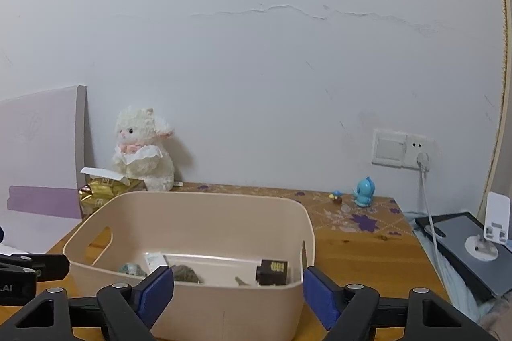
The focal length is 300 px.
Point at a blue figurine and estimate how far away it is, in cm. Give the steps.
Location: (365, 188)
Edges: (359, 206), (367, 176)
Size in pixels = √((367 - 359)² + (206 - 176)²) = 31 px
Physical size ≈ 7.3 cm
Distance = focal length × physical size / size in pixels = 300 × 7.3 / 31 = 70.6 cm
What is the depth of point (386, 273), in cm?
45.6
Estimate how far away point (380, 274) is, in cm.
45.4
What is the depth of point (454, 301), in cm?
46.7
